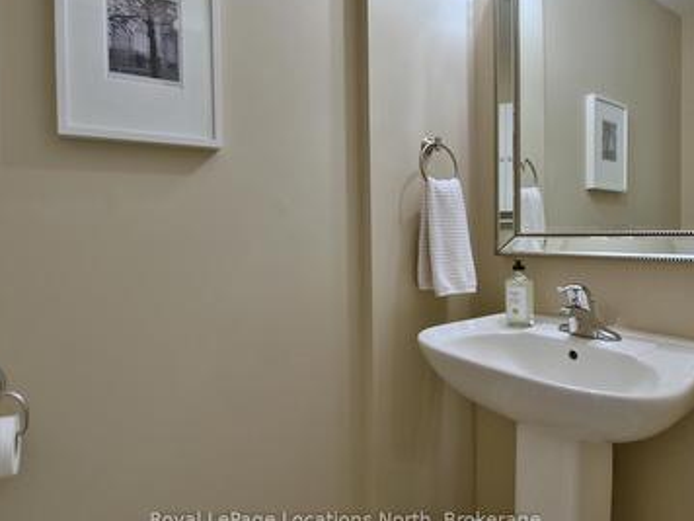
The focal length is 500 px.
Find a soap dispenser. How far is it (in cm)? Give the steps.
Position in the image: (519, 299)
Endpoints: (517, 260), (521, 326)
Span in the image = sqrt((521 - 517)**2 + (326 - 260)**2) = 66 px
Actual span ~ 15.0 cm
Depth = focal length * actual span / span in the image = 500 * 15.0 / 66 = 113.6 cm
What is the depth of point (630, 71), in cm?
105.3
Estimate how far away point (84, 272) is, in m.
0.891
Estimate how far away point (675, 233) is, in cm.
96.9
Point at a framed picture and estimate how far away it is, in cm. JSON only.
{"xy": [135, 41], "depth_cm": 91.0}
